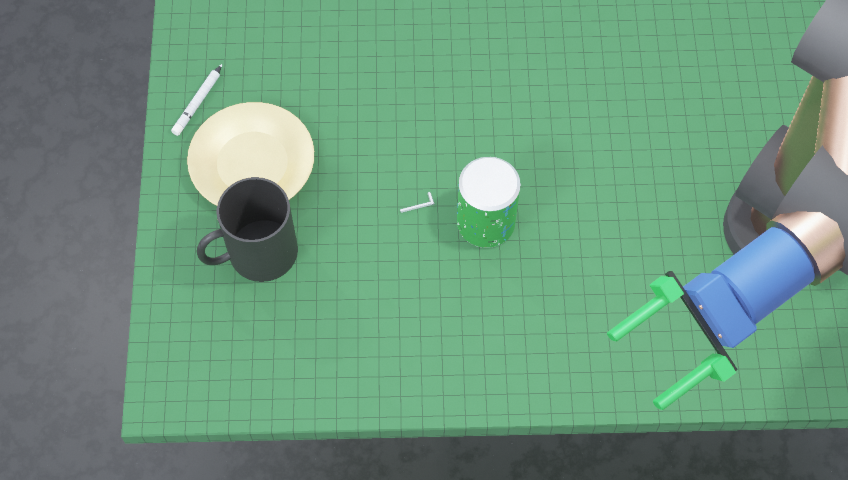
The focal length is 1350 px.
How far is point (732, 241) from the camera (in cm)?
168.7
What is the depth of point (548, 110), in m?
1.796
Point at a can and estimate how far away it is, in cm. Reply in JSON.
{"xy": [487, 201], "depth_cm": 161.3}
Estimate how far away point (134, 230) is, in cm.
260.7
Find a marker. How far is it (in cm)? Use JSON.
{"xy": [196, 101], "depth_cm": 178.9}
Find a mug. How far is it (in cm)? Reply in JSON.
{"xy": [254, 220], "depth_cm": 171.6}
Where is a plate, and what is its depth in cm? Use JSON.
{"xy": [250, 149], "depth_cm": 176.6}
